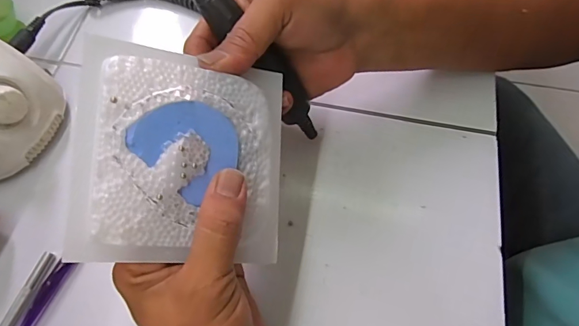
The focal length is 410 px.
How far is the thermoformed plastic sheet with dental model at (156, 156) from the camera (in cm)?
24.2
